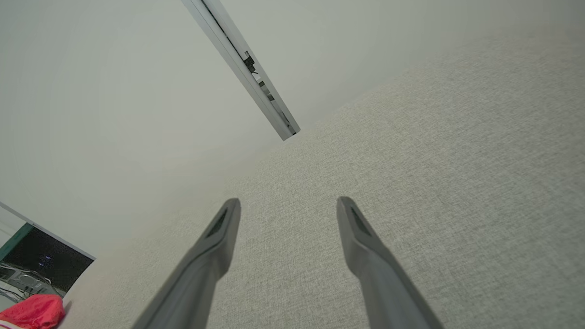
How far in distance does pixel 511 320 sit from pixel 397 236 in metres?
0.078

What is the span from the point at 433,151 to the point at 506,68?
146mm

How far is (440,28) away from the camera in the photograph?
633 millimetres

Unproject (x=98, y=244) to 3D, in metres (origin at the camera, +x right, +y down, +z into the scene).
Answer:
(-0.802, 0.329, 0.921)

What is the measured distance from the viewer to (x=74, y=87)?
62.3cm

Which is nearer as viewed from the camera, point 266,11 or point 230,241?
point 230,241

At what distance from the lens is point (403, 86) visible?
361mm

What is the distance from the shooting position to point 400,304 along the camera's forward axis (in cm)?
5.9

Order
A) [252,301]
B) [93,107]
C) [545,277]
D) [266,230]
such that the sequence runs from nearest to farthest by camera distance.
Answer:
[545,277]
[252,301]
[266,230]
[93,107]

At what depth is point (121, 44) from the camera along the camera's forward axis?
0.590 metres

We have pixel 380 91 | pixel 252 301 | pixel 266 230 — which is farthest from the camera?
pixel 380 91

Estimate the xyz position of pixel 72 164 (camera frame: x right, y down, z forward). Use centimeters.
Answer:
(-70.6, -0.3, 73.1)

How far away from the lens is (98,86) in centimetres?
63.0

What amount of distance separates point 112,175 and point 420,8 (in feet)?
3.328

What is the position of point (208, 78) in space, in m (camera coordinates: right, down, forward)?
(-0.226, -0.231, 0.654)

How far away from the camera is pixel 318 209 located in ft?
0.795

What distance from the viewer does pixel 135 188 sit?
2.621 ft

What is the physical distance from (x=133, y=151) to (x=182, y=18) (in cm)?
41.8

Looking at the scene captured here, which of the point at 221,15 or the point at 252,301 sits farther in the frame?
the point at 221,15

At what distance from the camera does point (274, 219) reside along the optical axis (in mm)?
267

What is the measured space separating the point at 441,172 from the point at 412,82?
0.199 meters

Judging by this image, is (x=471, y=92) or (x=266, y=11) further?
(x=266, y=11)

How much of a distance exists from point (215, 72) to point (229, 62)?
0.048 metres
